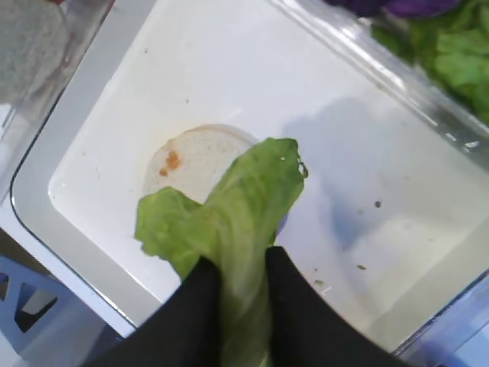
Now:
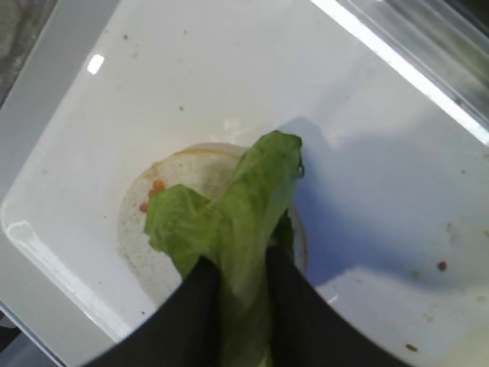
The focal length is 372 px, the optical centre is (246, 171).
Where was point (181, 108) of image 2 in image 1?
[187, 100]
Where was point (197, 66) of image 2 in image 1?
[198, 70]
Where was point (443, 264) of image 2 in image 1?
[378, 202]
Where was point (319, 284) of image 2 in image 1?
[292, 225]
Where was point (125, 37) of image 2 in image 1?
[146, 51]
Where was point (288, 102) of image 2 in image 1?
[264, 93]
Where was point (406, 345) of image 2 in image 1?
[358, 266]
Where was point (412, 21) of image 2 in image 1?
[343, 33]
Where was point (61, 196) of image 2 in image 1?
[97, 171]
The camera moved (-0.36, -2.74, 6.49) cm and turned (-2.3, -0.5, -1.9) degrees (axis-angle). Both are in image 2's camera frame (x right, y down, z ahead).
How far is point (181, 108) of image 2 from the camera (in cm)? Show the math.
In image 1: (187, 100)
Lens distortion: small
Corrected for the turn = (187, 100) rotated by (2.3, 0.5, 1.9) degrees = (192, 83)
Shift in y = 83 − 108 = -25 px
Pixels from centre = 83 − 171 = -88 px
Depth = (focal length × move down − pixels from centre × move ahead) / shift = (372 × (-2.74) − (-88) × 6.49) / (-25) = (-1019.28 − (-571.12)) / (-25) = -448.16 / (-25) = 17.9 cm
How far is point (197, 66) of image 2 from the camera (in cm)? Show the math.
In image 1: (198, 70)
Lens distortion: small
Corrected for the turn = (198, 70) rotated by (2.3, 0.5, 1.9) degrees = (204, 52)
Shift in y = 52 − 66 = -14 px
Pixels from centre = 52 − 171 = -119 px
Depth = (focal length × move down − pixels from centre × move ahead) / shift = (372 × (-2.74) − (-119) × 6.49) / (-14) = (-1019.28 − (-772.31)) / (-14) = -246.97 / (-14) = 17.6 cm
